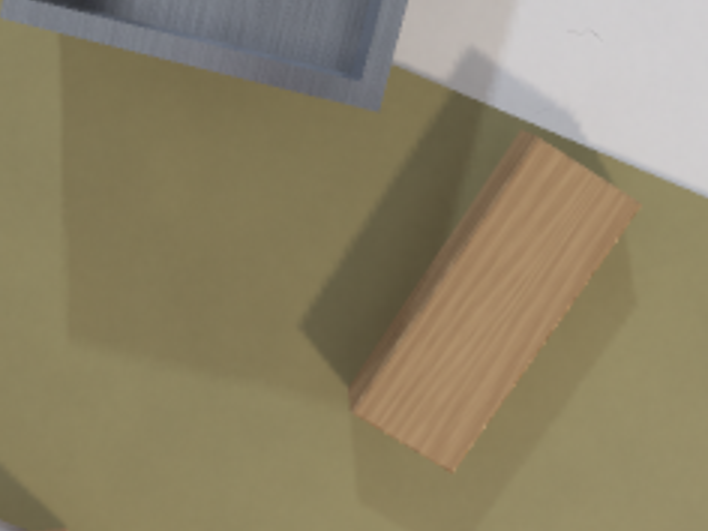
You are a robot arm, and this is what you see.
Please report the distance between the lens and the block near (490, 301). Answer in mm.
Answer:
395 mm
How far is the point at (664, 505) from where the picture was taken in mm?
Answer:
447 mm
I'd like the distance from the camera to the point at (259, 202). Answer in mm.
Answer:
413 mm
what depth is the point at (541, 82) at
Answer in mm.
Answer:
412 mm
